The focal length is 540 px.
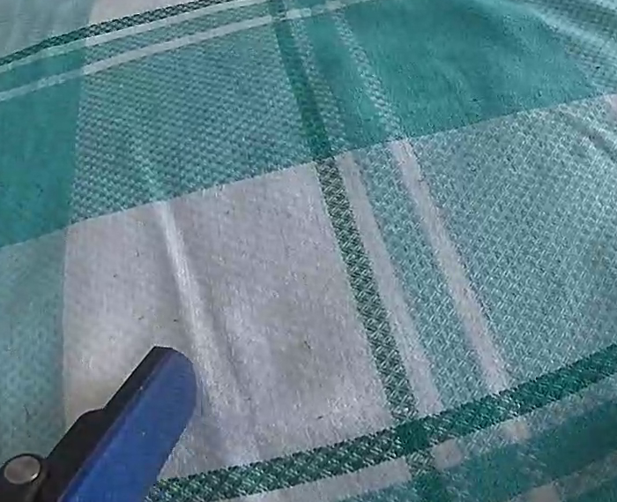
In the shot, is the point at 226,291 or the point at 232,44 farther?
the point at 232,44

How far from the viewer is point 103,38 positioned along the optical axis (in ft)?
0.65

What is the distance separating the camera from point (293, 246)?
0.451 feet

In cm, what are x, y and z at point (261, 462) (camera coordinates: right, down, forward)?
(-1.2, 4.5, 11.0)

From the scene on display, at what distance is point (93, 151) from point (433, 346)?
0.396 feet

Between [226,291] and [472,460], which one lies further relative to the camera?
[226,291]

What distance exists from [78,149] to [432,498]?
0.477ft

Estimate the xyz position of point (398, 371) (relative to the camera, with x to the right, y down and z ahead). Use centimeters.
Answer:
(1.9, 2.7, 11.7)

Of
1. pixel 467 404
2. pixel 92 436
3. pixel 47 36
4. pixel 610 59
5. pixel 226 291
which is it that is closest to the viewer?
pixel 92 436

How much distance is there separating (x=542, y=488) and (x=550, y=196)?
77 millimetres

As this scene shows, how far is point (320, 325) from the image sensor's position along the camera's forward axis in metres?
0.13

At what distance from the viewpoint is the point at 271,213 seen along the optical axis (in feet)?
0.47

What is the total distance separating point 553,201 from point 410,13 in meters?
0.09

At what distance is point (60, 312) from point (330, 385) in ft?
0.24

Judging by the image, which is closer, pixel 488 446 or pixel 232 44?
pixel 488 446

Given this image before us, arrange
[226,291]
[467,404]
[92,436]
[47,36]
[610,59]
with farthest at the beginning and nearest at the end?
1. [47,36]
2. [610,59]
3. [226,291]
4. [467,404]
5. [92,436]

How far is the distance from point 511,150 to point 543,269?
39 millimetres

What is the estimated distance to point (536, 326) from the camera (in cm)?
11.7

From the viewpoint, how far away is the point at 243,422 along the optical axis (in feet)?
0.38

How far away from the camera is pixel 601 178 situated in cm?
13.5

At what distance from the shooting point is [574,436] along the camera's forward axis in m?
0.10

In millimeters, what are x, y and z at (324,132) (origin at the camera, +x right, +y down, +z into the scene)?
(4, -34, 155)

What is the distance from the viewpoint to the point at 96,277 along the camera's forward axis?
140 millimetres
